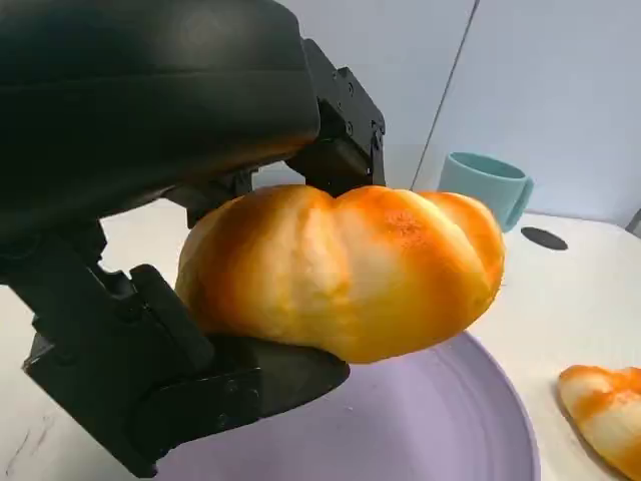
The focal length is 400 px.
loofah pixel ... not found
